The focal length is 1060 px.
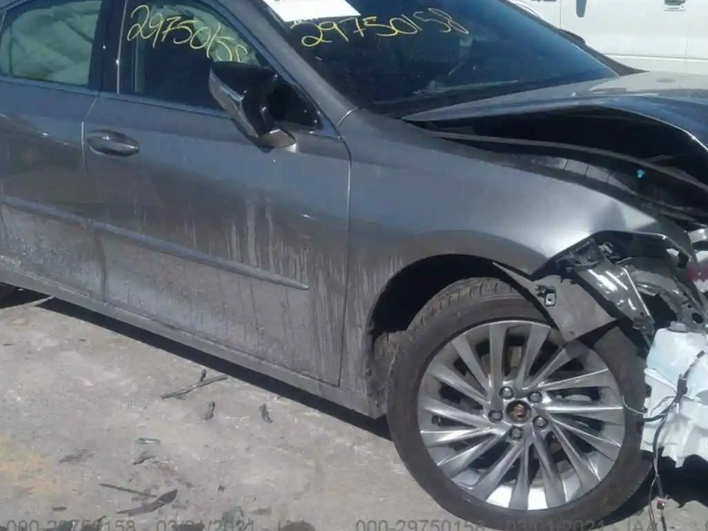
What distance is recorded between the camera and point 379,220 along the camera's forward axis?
11.1 feet

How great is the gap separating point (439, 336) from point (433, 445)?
1.25 feet

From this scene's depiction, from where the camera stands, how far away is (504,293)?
127 inches

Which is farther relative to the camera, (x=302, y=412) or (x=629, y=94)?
(x=302, y=412)

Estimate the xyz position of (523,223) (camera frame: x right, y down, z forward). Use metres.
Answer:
(0.49, -0.12, 3.08)

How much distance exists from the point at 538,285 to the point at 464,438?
2.00ft

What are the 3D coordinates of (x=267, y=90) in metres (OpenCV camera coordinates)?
(-0.29, -0.59, 3.59)

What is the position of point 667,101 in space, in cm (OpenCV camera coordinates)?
(100, -53, 339)

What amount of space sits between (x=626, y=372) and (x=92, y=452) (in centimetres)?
206

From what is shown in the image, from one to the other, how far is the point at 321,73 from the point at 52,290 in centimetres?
185

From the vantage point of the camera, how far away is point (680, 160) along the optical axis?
3225mm

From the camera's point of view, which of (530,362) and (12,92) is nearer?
(530,362)

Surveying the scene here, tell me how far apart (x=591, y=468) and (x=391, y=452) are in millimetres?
944

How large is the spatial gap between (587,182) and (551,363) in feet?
1.81

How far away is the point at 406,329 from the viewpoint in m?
3.58

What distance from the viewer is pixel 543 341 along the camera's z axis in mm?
3178

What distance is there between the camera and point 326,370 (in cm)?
369

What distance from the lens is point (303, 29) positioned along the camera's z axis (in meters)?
3.86

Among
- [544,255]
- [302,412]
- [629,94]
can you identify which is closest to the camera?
[544,255]

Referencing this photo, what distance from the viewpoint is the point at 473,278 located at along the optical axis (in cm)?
336

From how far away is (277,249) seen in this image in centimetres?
370

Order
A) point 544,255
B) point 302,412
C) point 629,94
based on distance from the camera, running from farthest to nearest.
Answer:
point 302,412
point 629,94
point 544,255
